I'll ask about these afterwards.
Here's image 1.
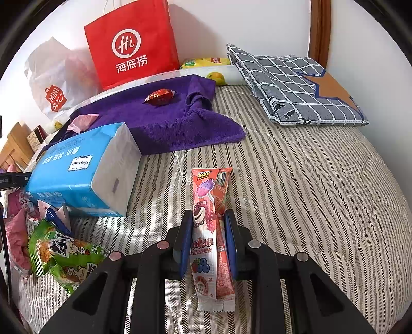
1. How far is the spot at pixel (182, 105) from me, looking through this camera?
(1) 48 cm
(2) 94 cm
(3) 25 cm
3
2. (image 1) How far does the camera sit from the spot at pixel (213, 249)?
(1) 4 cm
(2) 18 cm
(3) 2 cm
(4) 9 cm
4
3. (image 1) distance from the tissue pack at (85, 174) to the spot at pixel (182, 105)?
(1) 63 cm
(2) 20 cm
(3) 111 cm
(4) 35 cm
2
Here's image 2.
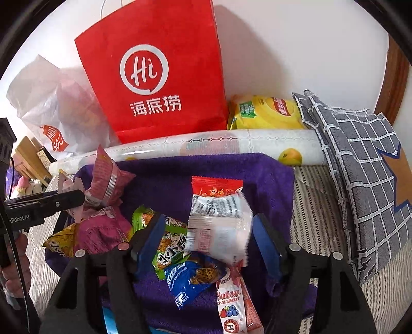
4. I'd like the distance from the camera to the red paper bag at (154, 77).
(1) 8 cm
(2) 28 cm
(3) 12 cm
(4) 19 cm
4
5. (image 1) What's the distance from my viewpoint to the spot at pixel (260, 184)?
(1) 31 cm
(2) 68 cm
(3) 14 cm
3
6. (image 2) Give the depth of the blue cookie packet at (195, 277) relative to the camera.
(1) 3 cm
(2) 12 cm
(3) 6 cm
2
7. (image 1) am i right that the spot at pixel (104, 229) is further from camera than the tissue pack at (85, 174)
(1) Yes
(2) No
1
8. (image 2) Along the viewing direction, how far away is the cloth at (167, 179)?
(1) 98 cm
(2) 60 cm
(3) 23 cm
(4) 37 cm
3
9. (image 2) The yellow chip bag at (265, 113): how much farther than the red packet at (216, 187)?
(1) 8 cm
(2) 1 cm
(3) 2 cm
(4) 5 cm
1
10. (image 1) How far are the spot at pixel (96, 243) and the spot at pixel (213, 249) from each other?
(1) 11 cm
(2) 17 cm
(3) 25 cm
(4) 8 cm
1
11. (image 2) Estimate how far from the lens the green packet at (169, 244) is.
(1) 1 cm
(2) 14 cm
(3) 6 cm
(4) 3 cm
2
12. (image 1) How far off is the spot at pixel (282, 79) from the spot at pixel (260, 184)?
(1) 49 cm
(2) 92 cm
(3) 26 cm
3
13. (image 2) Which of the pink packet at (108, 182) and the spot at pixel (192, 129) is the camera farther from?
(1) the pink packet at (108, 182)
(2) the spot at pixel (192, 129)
2
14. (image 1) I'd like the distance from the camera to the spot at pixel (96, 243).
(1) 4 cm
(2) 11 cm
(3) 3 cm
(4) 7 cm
2
